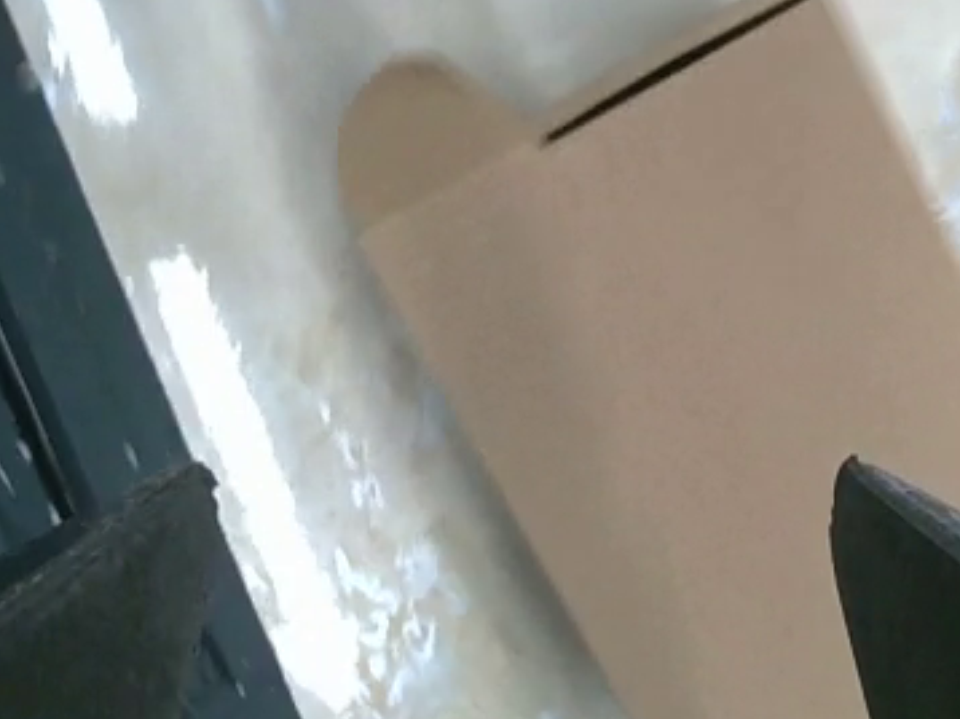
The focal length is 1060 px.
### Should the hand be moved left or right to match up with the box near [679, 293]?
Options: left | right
right

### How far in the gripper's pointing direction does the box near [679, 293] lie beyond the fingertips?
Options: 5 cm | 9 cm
9 cm

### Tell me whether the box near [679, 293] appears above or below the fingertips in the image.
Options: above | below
above

